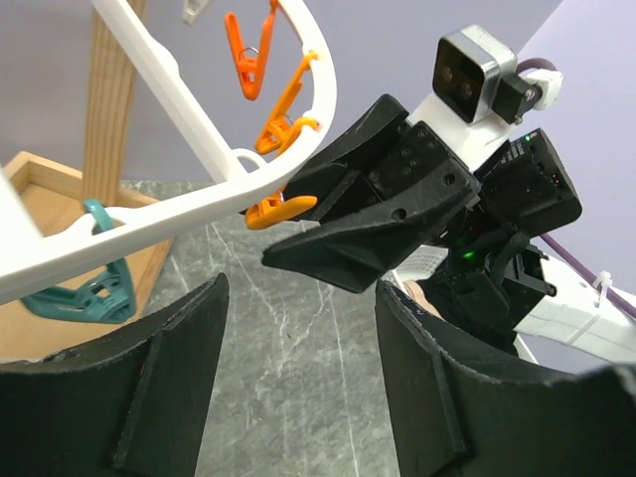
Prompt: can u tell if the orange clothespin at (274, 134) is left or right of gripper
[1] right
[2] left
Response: [2]

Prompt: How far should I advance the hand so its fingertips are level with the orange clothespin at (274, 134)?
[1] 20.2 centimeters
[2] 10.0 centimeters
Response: [2]

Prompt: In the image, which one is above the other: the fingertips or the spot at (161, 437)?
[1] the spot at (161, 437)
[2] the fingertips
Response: [2]

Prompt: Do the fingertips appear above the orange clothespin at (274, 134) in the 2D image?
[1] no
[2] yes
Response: [1]

